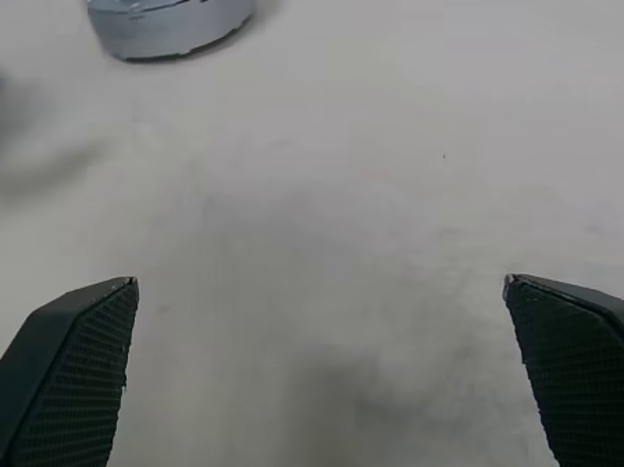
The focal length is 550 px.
Q1. Guess how far the point at (350, 339) is from the lens. A rough figure will do.
A1. 6 in.

Q2. What is the depth value of the point at (239, 392)? A rough figure will do.
A2. 6 in.

Q3. Let me know how far beyond the point at (583, 423) the point at (193, 185) sits along the viewing direction. A rough figure will do.
A3. 5 in.

Q4. How much farther away does the point at (419, 203) sit than the point at (507, 285)? A rough figure will do.
A4. 3 in.

Q5. Would the point at (371, 270) be more than 10 in from the camera in this shot? (Y/N)
A5. N.

